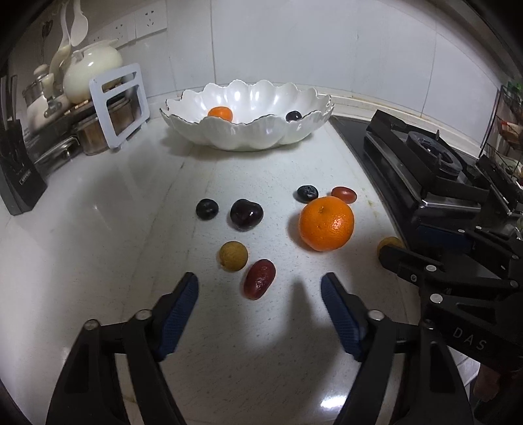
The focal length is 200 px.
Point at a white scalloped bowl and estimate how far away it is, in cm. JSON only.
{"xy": [260, 107], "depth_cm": 38.3}
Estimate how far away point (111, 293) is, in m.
0.136
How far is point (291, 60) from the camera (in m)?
0.350
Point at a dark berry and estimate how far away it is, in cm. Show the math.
Pixel: (208, 207)
Endpoints: (195, 209), (218, 209)
Size in the image = 218 - 195 = 23 px
Actual size ~ 2.2 cm
Depth = focal length * actual size / size in the image = 200 * 2.2 / 23 = 19.1 cm
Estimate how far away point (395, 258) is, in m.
0.112
